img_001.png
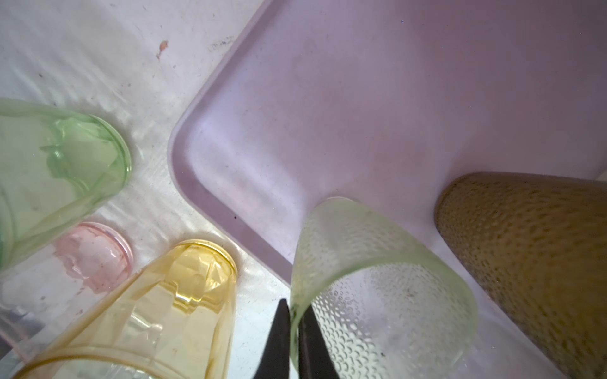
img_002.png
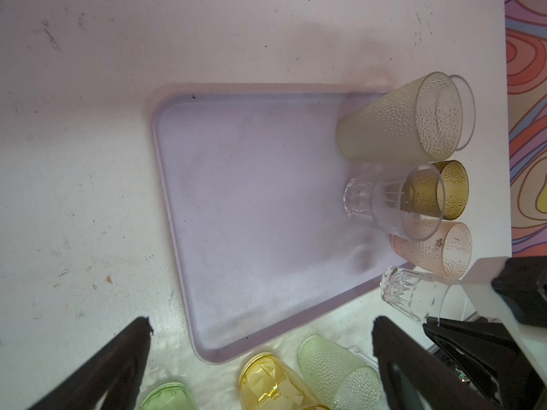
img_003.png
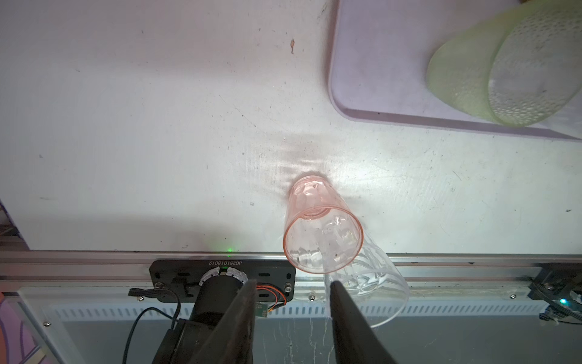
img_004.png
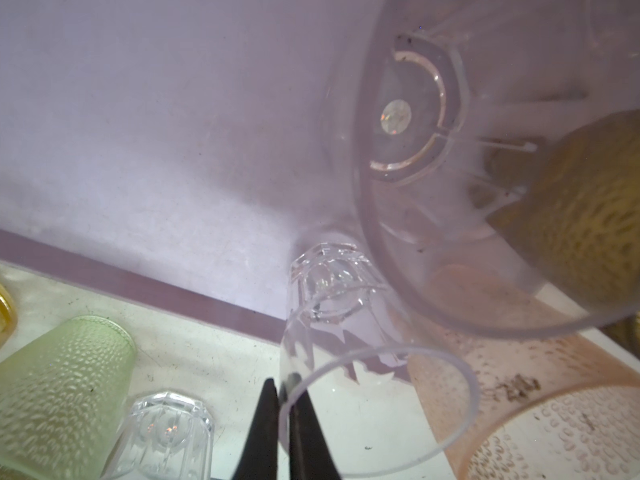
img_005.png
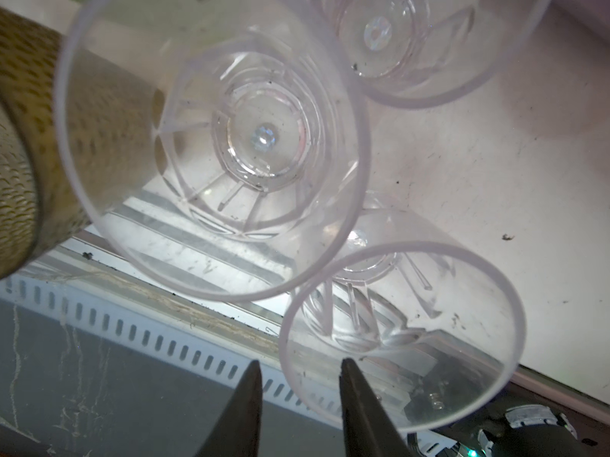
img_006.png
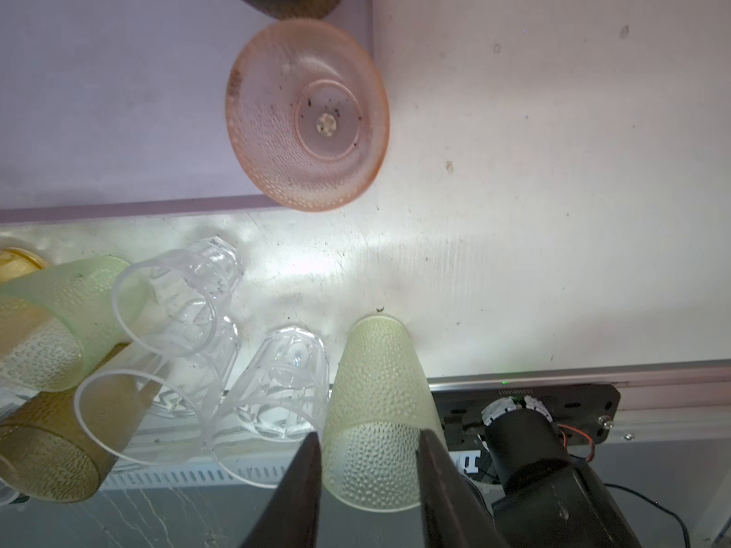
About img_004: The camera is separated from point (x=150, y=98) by 10.9 centimetres.
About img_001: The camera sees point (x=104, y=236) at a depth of 16.0 centimetres.
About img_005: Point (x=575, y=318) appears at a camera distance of 19.3 centimetres.
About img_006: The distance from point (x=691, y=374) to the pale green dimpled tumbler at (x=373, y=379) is 33.2 centimetres.
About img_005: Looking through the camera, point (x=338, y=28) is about 13.1 centimetres away.
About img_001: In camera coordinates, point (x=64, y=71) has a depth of 12.9 centimetres.
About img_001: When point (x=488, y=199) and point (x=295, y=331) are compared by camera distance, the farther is point (x=488, y=199).
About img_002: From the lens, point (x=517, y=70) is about 56.5 centimetres away.
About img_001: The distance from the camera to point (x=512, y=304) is 9.1 centimetres.
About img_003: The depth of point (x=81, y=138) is 20.9 centimetres.
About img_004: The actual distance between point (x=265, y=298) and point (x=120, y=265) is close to 8.3 centimetres.
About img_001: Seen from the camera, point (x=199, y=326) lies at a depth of 10.7 centimetres.
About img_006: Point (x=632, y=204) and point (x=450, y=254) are 14.1 centimetres apart.
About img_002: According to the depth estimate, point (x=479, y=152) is 50.7 centimetres from the camera.
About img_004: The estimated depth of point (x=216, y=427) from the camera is 20.5 centimetres.
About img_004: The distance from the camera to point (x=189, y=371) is 17.9 centimetres.
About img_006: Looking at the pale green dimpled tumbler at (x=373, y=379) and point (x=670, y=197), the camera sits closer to the pale green dimpled tumbler at (x=373, y=379).
